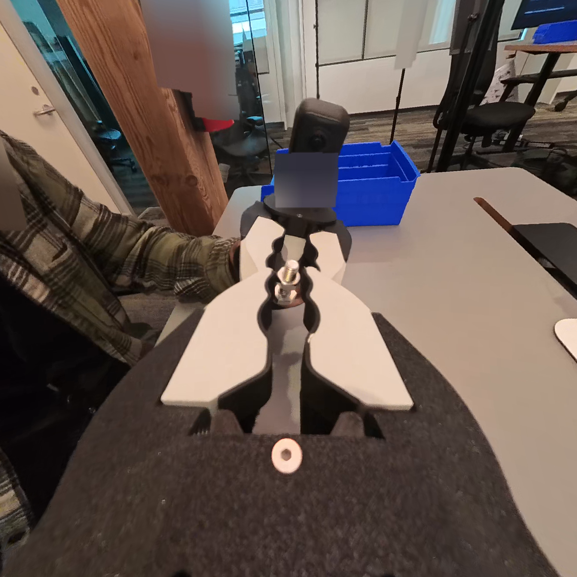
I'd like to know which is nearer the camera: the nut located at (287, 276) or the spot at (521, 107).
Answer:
nut located at (287, 276)
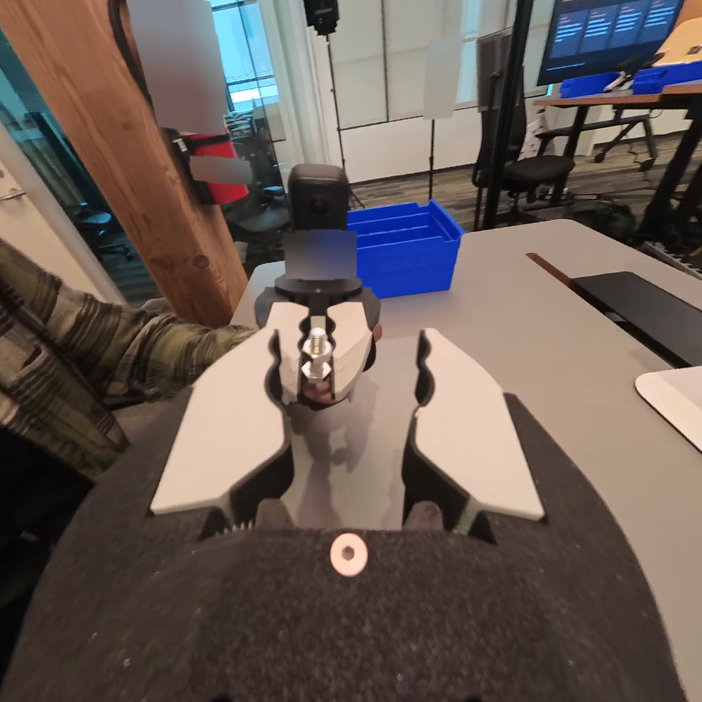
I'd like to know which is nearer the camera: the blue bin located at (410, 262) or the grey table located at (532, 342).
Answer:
grey table
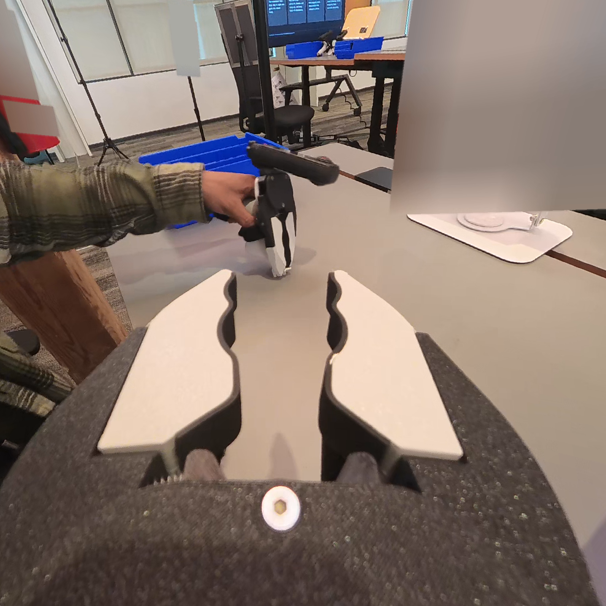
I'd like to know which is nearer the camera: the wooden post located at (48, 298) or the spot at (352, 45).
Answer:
wooden post located at (48, 298)
